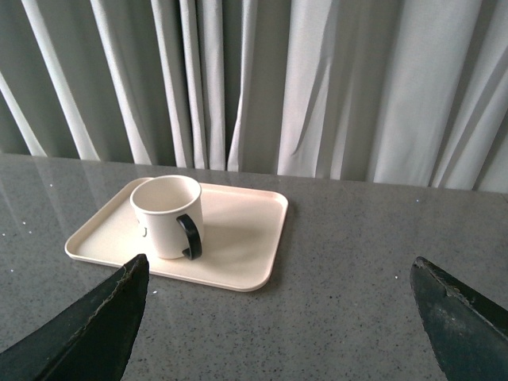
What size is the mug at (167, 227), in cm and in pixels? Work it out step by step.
Physical size ≈ 11.7 cm
Opposite edges: (164, 175), (169, 258)
Size in pixels = √((169 - 164)² + (258 - 175)²) = 83 px
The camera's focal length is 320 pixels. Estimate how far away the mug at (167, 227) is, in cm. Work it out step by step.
Distance from the camera = focal length · physical size / size in pixels = 320 · 11.7 / 83 = 45.1 cm
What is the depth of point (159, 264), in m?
0.435
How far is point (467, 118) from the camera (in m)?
0.500
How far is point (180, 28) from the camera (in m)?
0.535
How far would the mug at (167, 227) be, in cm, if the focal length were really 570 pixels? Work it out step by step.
Distance from the camera = focal length · physical size / size in pixels = 570 · 11.7 / 83 = 80.3 cm
